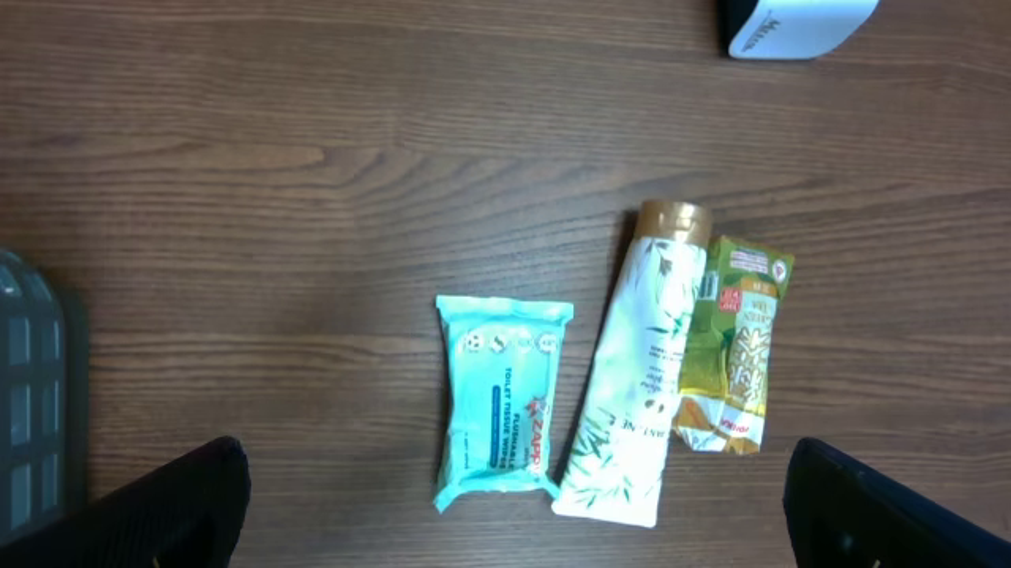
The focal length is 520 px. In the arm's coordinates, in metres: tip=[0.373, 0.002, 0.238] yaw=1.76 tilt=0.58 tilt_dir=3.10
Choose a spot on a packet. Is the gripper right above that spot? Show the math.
Packet: at (503, 333)
Spot straight below the gripper: (450, 378)
Gap right in the picture: about 0.032 m
Gap up in the picture: about 0.028 m
Picture right, in the arm's axes = (cos(yaw), sin(yaw)) = (cos(1.76), sin(1.76)) = (-0.188, 0.982)
Picture up, in the arm's axes = (-sin(yaw), cos(yaw)) = (-0.982, -0.188)
Move = gap right * picture right + gap up * picture up = 0.032 * (-0.188, 0.982) + 0.028 * (-0.982, -0.188) = (-0.034, 0.026) m
Target = tip + move = (0.373, 0.002) + (-0.034, 0.026) = (0.339, 0.028) m
Distance to move = sqrt((-0.034)^2 + 0.026^2) = 0.043 m
Lined up (within 0.02 m)? 0.043 >= 0.02, so no
